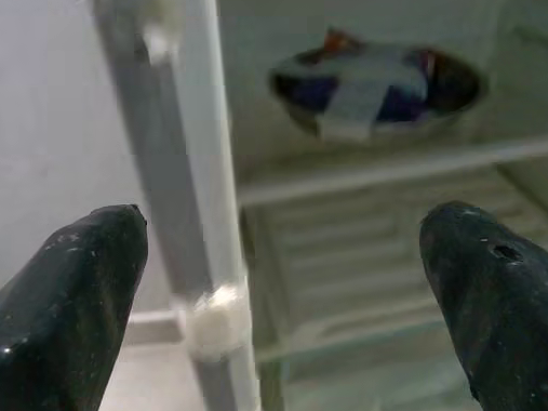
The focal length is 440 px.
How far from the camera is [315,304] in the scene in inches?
16.49

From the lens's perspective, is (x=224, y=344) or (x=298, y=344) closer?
(x=224, y=344)

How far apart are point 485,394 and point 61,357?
0.072m

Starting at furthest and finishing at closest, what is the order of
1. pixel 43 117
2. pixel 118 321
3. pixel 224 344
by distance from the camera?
pixel 43 117 > pixel 224 344 > pixel 118 321

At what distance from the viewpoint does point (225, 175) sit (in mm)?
180

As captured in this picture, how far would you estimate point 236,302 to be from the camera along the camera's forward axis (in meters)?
0.225

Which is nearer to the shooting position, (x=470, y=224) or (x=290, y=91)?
(x=470, y=224)

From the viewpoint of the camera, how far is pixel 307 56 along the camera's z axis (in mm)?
394

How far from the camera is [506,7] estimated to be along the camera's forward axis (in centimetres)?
51.1

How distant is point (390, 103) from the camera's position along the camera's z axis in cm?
33.3

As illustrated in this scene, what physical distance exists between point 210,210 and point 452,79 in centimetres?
25.2

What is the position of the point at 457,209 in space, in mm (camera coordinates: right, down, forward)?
(38, 1, 92)

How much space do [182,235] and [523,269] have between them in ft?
0.465

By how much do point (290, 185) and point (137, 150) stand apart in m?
0.165

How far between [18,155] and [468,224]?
696mm

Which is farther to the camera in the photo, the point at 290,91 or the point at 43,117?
the point at 43,117

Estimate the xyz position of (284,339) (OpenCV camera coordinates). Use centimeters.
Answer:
(1.0, 12.5, 40.9)

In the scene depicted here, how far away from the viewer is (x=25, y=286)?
63mm

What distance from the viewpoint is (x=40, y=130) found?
2.022ft

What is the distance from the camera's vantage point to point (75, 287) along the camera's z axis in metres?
0.065

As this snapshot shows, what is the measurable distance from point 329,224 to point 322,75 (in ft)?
0.613

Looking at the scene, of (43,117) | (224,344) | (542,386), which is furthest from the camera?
(43,117)

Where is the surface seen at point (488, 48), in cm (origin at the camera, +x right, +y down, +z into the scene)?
(26.2, -19.3, 54.2)
